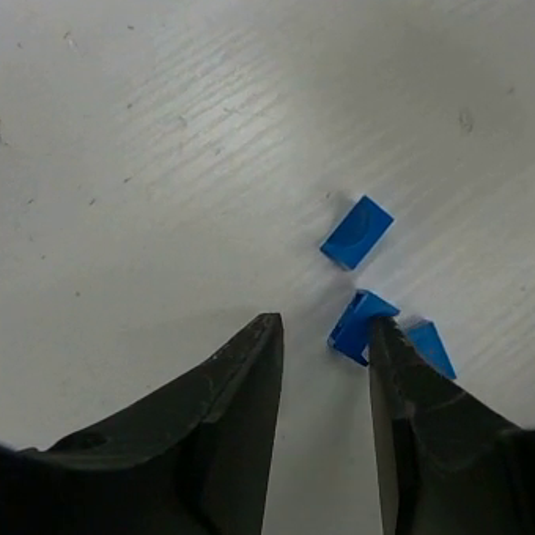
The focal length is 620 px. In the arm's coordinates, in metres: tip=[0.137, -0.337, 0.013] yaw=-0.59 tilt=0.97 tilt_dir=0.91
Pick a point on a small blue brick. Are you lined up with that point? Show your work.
Small blue brick: at (365, 222)
Going straight down, the gripper lands at: (332, 328)
Error right in the picture ≈ 0.009 m
Error up in the picture ≈ 0.026 m
Picture right, in the arm's axes = (cos(yaw), sin(yaw)) = (cos(-0.59), sin(-0.59)) = (0.831, -0.556)
Picture up, in the arm's axes = (-sin(yaw), cos(yaw)) = (0.556, 0.831)
Move = error right × picture right + error up × picture up = 0.009 × (0.831, -0.556) + 0.026 × (0.556, 0.831) = (0.022, 0.017) m
Goal = tip + move = (0.137, -0.337) + (0.022, 0.017) = (0.159, -0.320) m
Length of the move = √(0.022² + 0.017²) = 0.028 m
Lined up (within 0.02 m)? 0.028 ≥ 0.02, so no
